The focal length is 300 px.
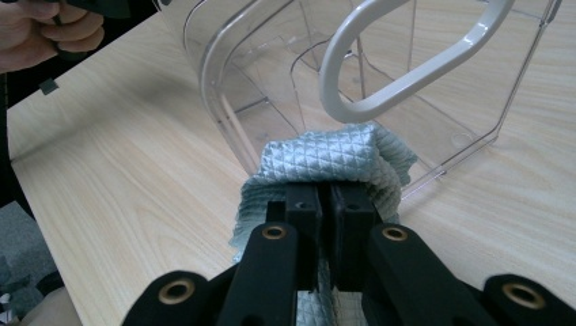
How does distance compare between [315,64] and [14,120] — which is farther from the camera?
[14,120]

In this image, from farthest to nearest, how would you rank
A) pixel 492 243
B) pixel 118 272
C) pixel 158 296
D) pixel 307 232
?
pixel 118 272, pixel 492 243, pixel 307 232, pixel 158 296

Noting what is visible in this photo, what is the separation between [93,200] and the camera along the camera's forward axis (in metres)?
0.259

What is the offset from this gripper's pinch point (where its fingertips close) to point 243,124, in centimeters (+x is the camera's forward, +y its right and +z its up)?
(15.9, -4.9, 4.5)

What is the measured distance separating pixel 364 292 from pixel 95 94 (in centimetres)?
42.8

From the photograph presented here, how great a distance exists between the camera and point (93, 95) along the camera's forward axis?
0.383 meters

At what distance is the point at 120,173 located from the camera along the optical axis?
0.273m

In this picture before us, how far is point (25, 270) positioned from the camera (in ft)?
3.630

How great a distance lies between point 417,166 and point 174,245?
0.176 metres

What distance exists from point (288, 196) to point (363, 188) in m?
0.022

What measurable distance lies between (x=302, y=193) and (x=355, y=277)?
0.026 metres

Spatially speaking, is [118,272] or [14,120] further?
[14,120]

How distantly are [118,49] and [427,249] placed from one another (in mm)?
530

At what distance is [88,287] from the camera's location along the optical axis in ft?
0.674

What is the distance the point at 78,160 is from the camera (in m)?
0.303

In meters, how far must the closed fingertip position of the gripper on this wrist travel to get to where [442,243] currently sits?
0.099

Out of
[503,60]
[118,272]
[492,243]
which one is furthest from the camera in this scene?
[503,60]

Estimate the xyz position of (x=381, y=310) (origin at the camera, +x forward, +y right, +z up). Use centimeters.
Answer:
(6.4, 2.1, -3.2)

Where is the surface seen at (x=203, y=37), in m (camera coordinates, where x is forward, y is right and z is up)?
(0.386, -0.110, 0.167)

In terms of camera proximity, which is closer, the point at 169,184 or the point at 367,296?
the point at 367,296

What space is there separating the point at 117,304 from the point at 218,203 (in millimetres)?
91

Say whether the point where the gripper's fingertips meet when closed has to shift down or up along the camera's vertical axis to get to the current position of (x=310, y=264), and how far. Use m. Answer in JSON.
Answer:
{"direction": "down", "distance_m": 0.018}

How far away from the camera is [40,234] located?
1.204 metres

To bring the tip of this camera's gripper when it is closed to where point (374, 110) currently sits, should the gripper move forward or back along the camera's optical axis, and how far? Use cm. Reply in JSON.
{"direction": "forward", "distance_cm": 2.6}

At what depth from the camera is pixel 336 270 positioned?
76 millimetres

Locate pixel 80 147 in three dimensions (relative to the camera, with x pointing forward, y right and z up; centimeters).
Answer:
(31.7, -22.3, 1.8)

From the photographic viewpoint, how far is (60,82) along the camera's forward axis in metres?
0.438
